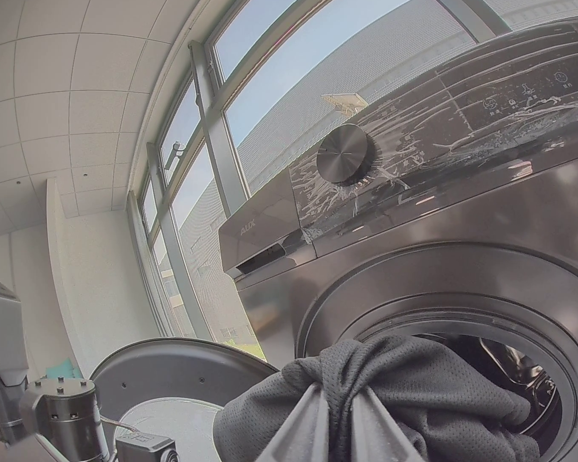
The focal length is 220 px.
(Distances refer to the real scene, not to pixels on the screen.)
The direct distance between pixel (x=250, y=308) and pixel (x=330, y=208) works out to twenty-four centimetres.
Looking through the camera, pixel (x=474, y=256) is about fourteen centimetres away.
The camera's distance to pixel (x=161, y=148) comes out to two hundred sixty-three centimetres.
